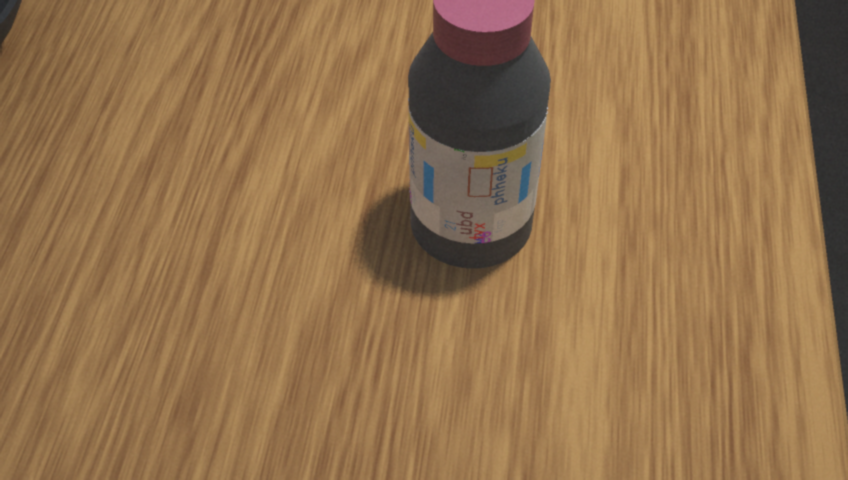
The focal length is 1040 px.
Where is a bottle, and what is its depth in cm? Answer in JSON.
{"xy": [476, 131], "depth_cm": 32.0}
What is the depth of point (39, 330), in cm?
36.0
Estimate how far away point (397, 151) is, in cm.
41.2
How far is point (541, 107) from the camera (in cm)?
32.7
